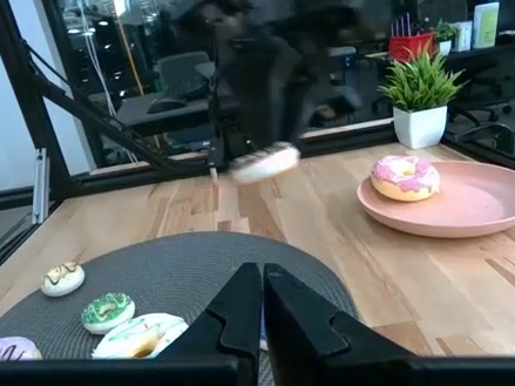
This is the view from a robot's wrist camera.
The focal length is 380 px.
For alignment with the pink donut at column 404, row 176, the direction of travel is right.
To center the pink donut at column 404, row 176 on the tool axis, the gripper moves 21.4 centimeters to the right and 7.2 centimeters down.
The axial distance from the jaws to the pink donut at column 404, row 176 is 37.6 centimeters.
